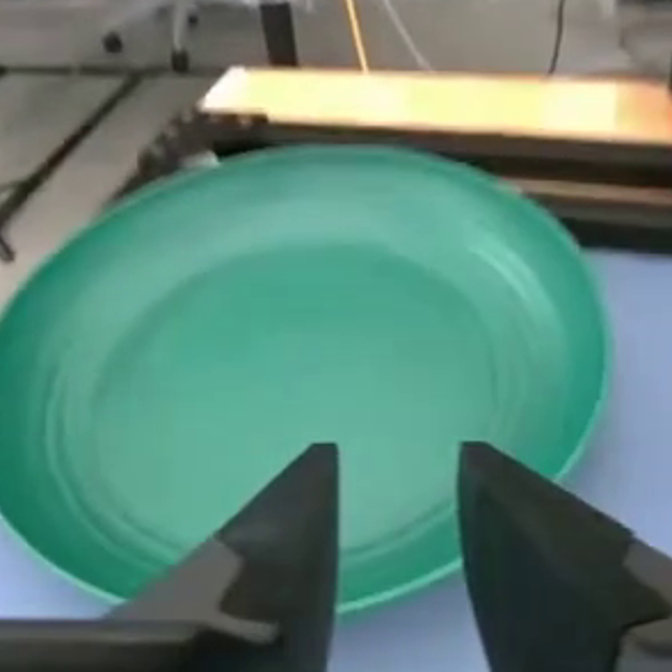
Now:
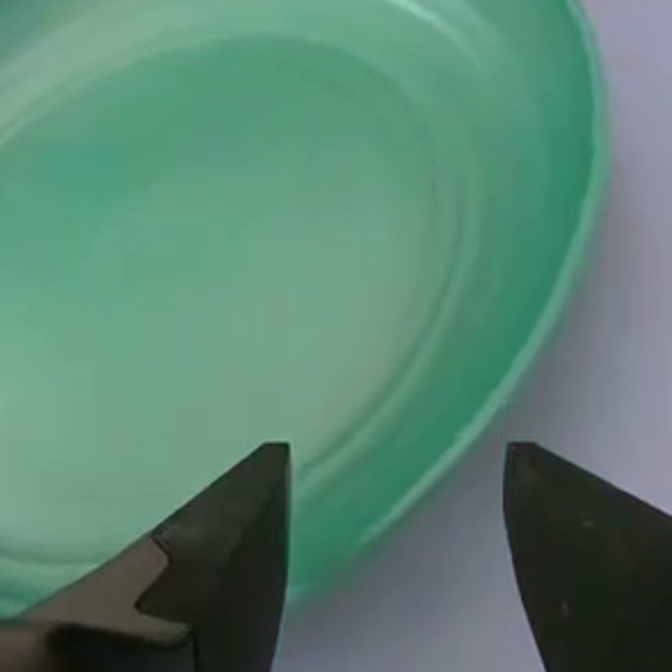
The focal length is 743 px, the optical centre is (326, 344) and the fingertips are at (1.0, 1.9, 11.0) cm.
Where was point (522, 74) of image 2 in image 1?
[563, 339]
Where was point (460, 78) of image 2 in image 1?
[525, 330]
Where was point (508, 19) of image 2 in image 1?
[562, 304]
